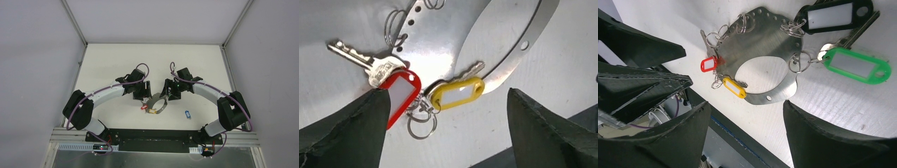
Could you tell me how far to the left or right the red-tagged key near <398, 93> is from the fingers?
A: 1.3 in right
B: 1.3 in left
B
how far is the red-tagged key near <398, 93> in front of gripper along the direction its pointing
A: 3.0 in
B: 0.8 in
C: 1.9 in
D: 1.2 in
D
